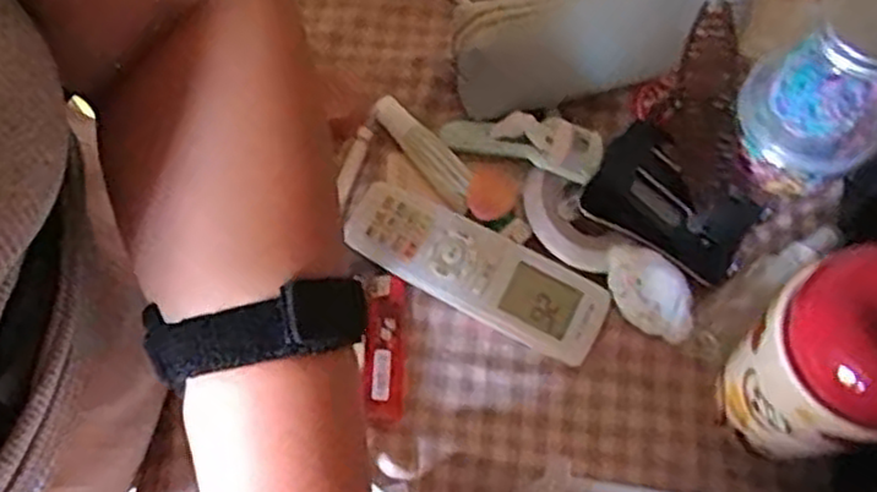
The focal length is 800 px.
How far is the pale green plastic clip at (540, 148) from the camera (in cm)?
50.7
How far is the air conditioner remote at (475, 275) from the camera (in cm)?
47.6
